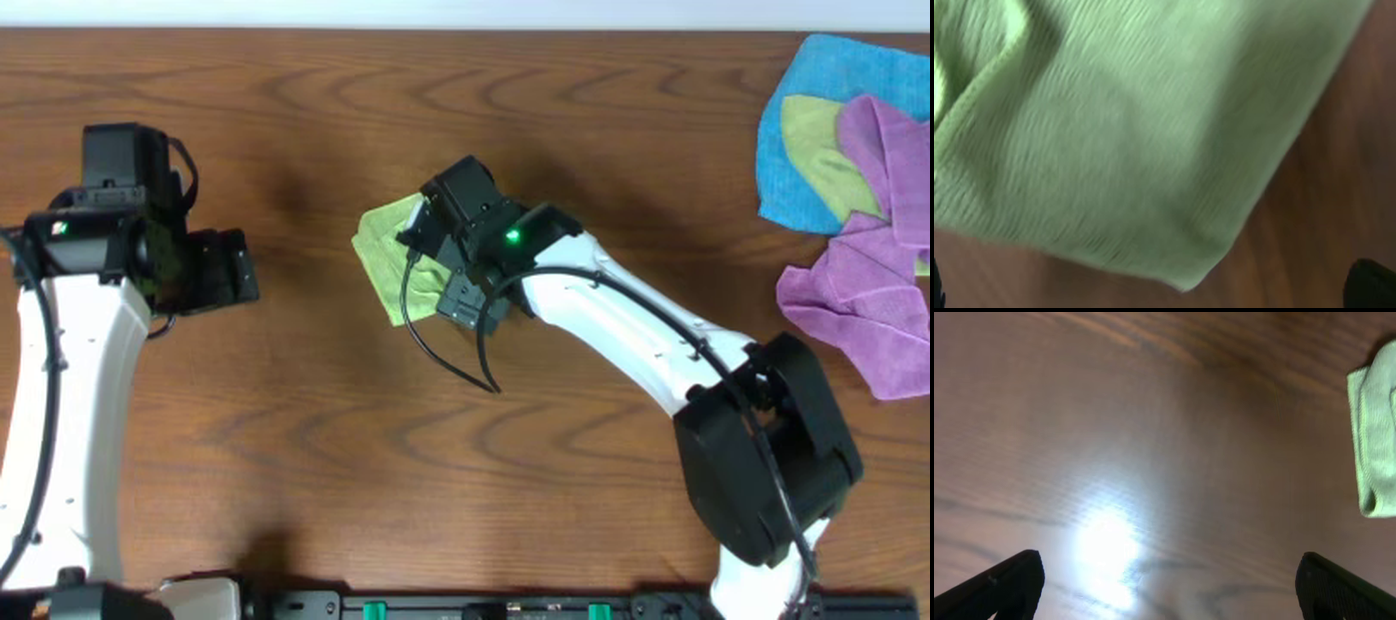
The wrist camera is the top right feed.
The forward distance from the fingertips along the approach axis to the cloth at (1114, 88) is 7 centimetres.
